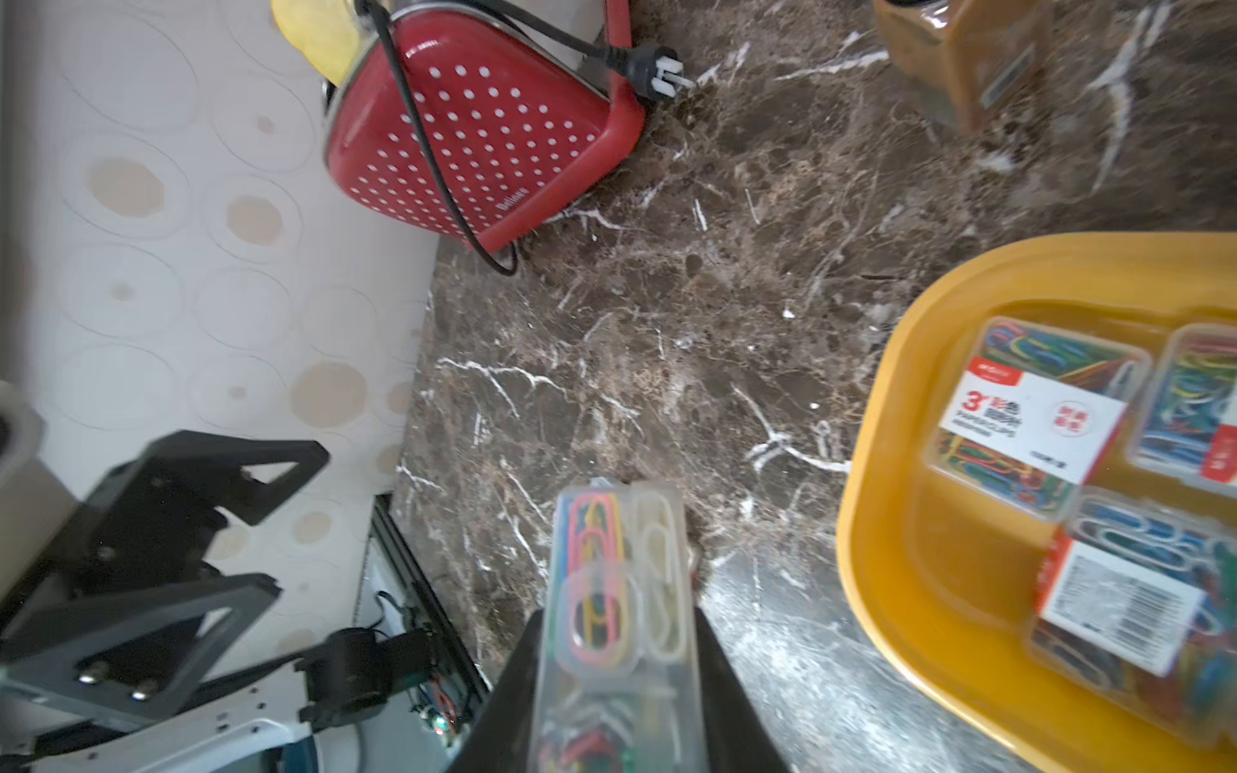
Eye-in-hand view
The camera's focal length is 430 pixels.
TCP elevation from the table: 20.2 cm
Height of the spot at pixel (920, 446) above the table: 2.9 cm
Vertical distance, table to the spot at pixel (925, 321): 6.4 cm
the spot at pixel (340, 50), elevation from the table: 19.9 cm
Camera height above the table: 27.4 cm
